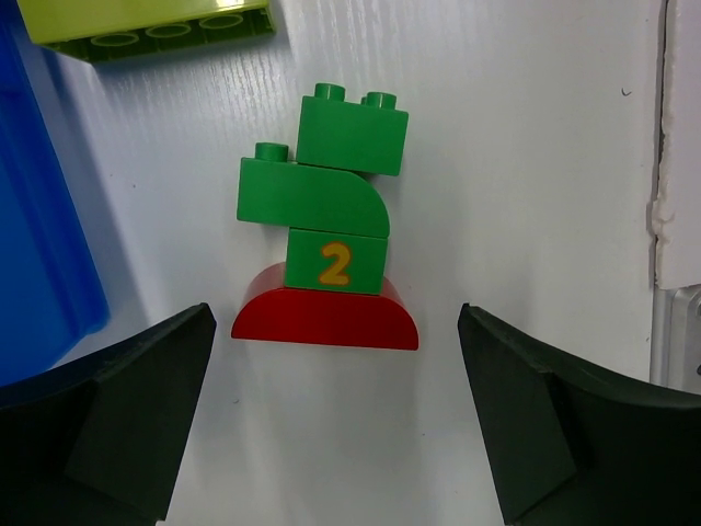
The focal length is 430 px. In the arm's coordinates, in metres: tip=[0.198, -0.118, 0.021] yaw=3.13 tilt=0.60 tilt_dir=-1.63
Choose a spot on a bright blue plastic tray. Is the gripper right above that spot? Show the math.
Bright blue plastic tray: pixel (52, 298)
Where the gripper would land: (335, 316)
Error right in the picture ≈ -0.088 m
Error up in the picture ≈ 0.013 m
Picture right, in the arm's axes = (cos(yaw), sin(yaw)) = (cos(3.13), sin(3.13)) = (-1.000, 0.012)
Picture up, in the arm's axes = (-sin(yaw), cos(yaw)) = (-0.012, -1.000)
Move = error right · picture right + error up · picture up = -0.088 · (-1.000, 0.012) + 0.013 · (-0.012, -1.000) = (0.088, -0.014) m
Target = tip + move = (0.198, -0.118) + (0.088, -0.014) = (0.286, -0.132) m
Length of the move = √(0.088² + (-0.014)²) = 0.089 m
Lined up (within 0.02 m)? 0.089 ≥ 0.02, so no
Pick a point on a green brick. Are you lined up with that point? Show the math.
Green brick: pixel (352, 267)
Where the gripper would land: (335, 316)
Error right in the picture ≈ 0.006 m
Error up in the picture ≈ 0.020 m
Picture right, in the arm's axes = (cos(yaw), sin(yaw)) = (cos(3.13), sin(3.13)) = (-1.000, 0.012)
Picture up, in the arm's axes = (-sin(yaw), cos(yaw)) = (-0.012, -1.000)
Move = error right · picture right + error up · picture up = 0.006 · (-1.000, 0.012) + 0.020 · (-0.012, -1.000) = (-0.006, -0.020) m
Target = tip + move = (0.198, -0.118) + (-0.006, -0.020) = (0.192, -0.138) m
Length of the move = √((-0.006)² + (-0.020)²) = 0.021 m
Lined up (within 0.02 m)? 0.021 ≥ 0.02, so no
